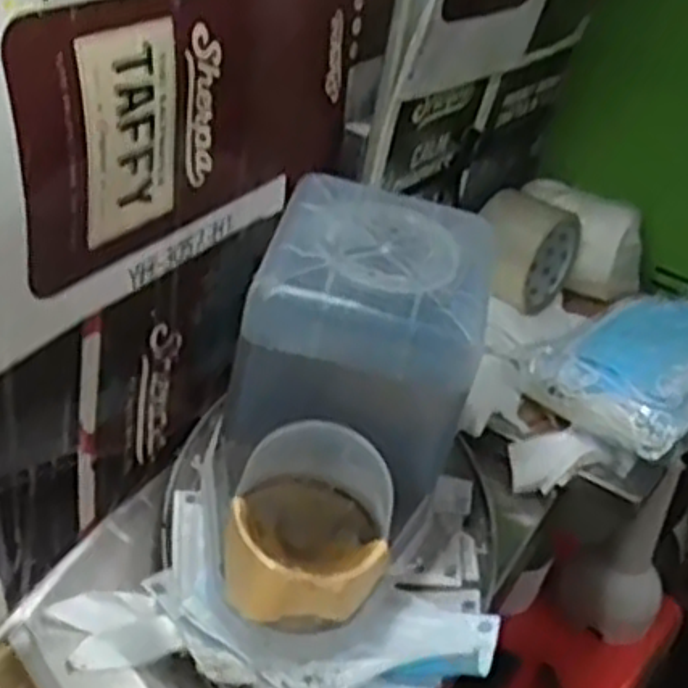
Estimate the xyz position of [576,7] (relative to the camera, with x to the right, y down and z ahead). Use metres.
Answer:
(0.197, -0.288, 0.850)

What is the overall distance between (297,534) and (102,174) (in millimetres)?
235

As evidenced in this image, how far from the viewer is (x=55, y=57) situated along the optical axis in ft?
1.45

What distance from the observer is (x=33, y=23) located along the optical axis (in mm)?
426

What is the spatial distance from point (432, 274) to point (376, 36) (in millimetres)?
217

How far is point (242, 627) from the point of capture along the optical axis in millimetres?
538

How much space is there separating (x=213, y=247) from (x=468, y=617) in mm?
269

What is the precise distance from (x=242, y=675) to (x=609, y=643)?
0.55m

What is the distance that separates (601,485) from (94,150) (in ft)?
1.42

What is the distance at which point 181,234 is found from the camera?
1.891ft

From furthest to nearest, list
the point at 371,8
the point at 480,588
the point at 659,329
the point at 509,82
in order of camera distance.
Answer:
the point at 509,82 → the point at 659,329 → the point at 371,8 → the point at 480,588

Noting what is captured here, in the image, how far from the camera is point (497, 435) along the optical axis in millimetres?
735

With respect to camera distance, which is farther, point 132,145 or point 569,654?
point 569,654

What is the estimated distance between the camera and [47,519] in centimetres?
56.6

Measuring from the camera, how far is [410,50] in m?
0.66

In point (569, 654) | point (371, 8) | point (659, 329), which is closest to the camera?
point (371, 8)

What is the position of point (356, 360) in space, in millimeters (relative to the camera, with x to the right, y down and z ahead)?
(7, 9, 533)

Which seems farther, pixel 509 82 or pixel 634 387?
pixel 509 82

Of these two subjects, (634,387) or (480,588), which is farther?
(634,387)

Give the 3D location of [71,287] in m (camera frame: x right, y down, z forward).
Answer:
(-0.140, -0.029, 0.495)

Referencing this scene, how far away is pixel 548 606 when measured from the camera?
3.160ft

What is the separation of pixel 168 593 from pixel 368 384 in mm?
162

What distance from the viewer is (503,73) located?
80.9cm
